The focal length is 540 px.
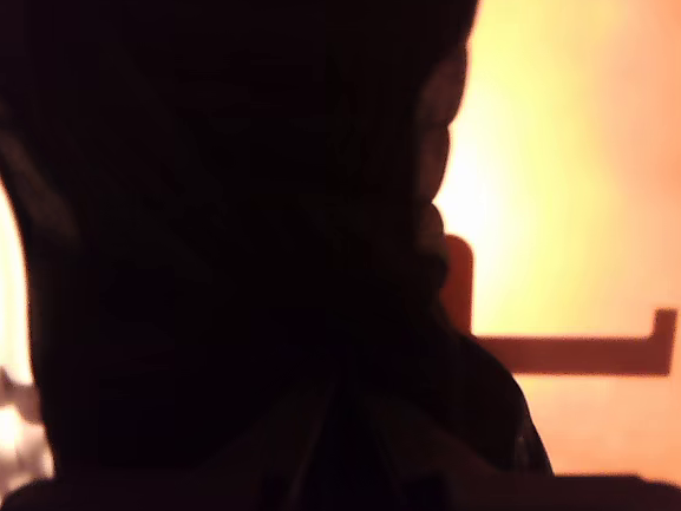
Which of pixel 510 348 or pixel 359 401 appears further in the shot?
pixel 510 348

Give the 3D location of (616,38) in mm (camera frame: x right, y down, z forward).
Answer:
(62, -49, 121)

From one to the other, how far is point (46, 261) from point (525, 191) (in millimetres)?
116

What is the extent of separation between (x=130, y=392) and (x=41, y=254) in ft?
0.13

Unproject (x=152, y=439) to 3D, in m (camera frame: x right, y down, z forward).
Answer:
(-0.048, 0.047, 0.138)

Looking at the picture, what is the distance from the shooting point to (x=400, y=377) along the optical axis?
0.446 ft

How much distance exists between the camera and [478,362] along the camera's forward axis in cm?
13.6

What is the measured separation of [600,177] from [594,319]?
35 millimetres

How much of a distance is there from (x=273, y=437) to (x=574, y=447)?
93mm

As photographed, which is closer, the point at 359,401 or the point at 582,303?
the point at 359,401

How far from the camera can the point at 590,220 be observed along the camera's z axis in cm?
12.8

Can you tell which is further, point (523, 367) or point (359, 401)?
point (523, 367)

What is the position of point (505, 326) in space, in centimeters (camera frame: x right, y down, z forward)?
(4.1, 1.8, 13.4)

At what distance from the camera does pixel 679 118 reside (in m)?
0.12

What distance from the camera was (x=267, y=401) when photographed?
13.6 cm

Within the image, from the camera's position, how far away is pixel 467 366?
0.444ft

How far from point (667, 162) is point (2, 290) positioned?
0.16 meters

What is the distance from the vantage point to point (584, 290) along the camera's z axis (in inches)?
5.23

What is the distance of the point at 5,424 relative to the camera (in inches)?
5.43

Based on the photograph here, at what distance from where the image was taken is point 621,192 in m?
0.13
